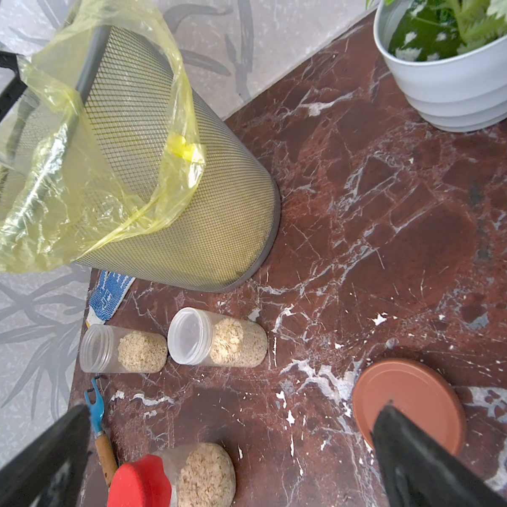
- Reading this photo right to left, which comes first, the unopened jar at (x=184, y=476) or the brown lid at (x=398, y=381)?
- The brown lid
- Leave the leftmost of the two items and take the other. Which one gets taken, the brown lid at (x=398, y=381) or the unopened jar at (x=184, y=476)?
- The brown lid
